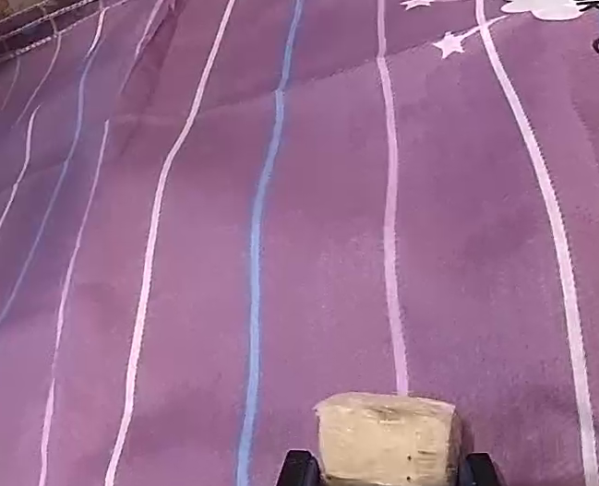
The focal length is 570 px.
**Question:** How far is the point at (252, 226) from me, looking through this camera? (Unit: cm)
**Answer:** About 18.5 cm.

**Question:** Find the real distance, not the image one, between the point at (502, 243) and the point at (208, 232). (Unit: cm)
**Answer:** About 9.7 cm.

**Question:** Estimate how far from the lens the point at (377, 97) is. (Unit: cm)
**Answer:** About 20.1 cm.

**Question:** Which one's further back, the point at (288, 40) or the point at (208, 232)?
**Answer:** The point at (288, 40).

